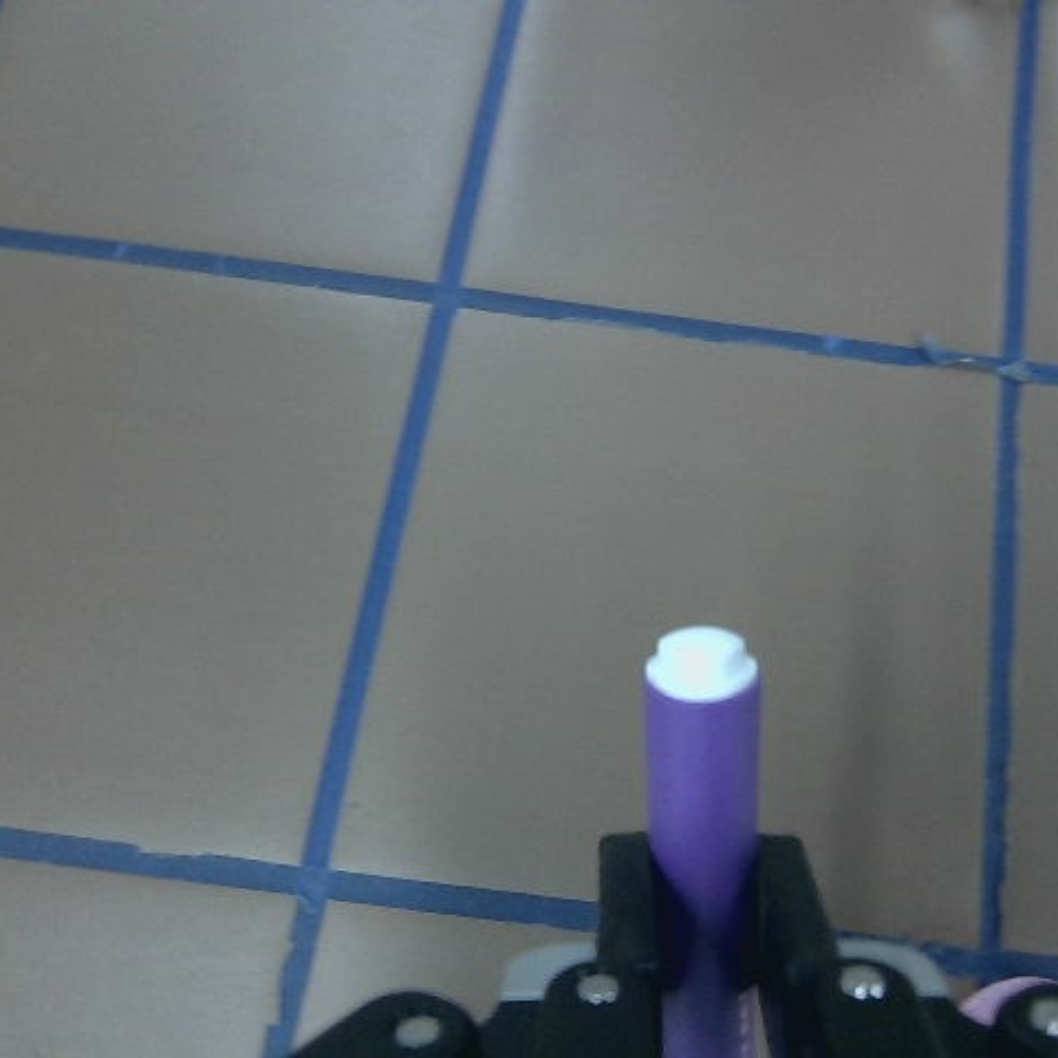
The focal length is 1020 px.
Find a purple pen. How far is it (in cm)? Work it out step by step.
Position in the image: (699, 677)
Edges: (651, 841), (754, 841)
Apparent size = 754 - 651 = 103 px
True size: about 1.5 cm
Distance = focal length * true size / apparent size = 1020 * 1.5 / 103 = 14.9 cm
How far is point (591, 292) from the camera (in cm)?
47.3
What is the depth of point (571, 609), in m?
0.414
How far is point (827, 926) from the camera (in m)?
0.127
